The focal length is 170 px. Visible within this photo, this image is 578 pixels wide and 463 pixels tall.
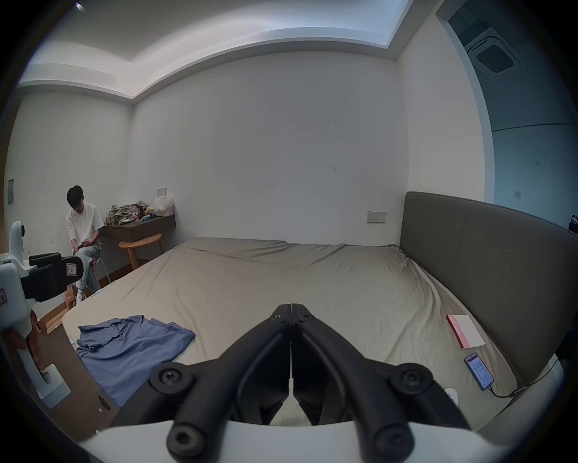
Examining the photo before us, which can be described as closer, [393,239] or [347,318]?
[347,318]

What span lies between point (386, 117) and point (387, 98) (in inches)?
7.89

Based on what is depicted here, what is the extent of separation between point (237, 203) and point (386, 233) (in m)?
1.337

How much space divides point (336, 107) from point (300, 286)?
1.377 metres

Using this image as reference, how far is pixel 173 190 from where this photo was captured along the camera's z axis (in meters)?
1.552

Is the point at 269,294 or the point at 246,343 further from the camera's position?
the point at 269,294

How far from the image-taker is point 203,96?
4.143 ft

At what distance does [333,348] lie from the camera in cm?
6.2

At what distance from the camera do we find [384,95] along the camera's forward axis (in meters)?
1.056

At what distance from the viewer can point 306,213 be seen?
4.676 feet

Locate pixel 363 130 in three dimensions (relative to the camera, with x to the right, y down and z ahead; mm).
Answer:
(602, -826, 1182)

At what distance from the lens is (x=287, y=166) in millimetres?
1350

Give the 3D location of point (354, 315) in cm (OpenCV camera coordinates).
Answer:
(26.3, 33.9, 61.9)

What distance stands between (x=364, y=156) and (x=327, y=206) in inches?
20.49

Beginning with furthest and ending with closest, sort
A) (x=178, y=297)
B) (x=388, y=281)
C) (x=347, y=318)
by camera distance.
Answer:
(x=388, y=281)
(x=178, y=297)
(x=347, y=318)

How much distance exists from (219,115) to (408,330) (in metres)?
1.996

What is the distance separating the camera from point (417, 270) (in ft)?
3.034

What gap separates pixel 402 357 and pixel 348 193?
1195mm

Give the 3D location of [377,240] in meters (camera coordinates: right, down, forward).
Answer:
(0.768, 0.074, 1.394)

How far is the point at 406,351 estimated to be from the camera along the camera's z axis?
1.311ft

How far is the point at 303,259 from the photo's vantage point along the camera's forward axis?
1.162 metres

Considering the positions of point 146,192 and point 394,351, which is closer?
point 394,351

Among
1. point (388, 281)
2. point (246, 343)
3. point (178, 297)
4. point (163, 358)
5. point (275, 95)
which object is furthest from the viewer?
point (275, 95)
